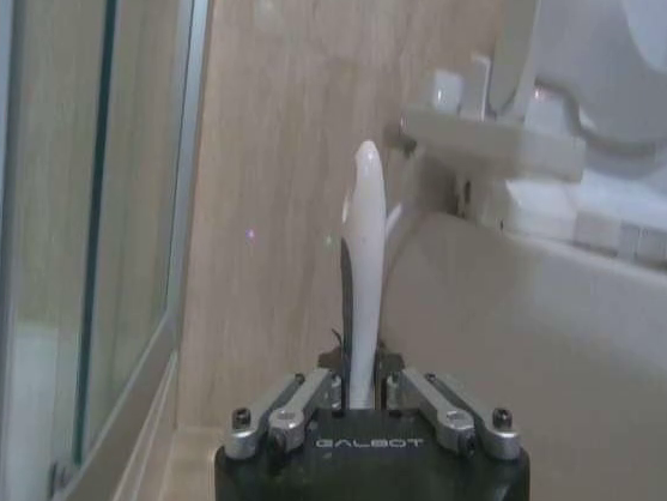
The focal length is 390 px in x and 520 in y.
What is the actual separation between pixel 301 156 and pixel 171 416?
1.227 ft

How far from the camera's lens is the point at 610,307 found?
1.012ft

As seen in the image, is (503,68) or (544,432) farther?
(503,68)

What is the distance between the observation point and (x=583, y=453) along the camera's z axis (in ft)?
1.03

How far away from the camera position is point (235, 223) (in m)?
0.63

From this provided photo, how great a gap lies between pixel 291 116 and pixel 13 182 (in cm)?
45.7

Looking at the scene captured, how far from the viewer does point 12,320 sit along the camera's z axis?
24.0cm

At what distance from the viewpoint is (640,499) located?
283 mm

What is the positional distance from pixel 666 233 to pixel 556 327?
10.43 inches

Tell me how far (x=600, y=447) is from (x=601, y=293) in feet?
0.30

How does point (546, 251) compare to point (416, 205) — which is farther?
point (416, 205)

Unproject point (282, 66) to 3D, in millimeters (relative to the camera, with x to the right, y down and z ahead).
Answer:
(-88, -231, 646)

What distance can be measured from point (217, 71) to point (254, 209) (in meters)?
0.17

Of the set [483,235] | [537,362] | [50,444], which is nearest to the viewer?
[50,444]

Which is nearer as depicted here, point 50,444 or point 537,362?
point 50,444

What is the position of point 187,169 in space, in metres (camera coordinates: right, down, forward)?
(-0.230, -0.095, 0.610)

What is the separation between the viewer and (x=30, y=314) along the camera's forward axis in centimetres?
26.3

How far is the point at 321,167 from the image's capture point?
0.68 m

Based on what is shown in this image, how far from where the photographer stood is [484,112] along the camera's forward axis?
0.52 metres

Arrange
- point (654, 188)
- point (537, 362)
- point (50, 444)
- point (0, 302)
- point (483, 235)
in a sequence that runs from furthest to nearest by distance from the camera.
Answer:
point (654, 188) > point (483, 235) > point (537, 362) > point (50, 444) > point (0, 302)

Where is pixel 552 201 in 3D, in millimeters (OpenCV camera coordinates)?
(253, -42, 440)

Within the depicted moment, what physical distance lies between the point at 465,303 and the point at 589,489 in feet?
0.59

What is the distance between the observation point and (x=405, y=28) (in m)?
0.71
